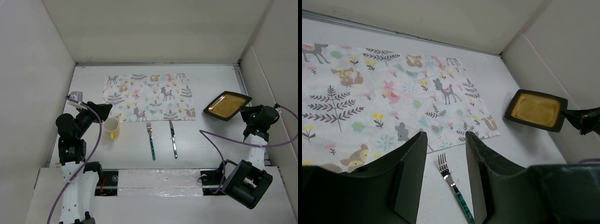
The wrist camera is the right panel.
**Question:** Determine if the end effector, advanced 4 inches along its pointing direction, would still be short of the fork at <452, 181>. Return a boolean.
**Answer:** false

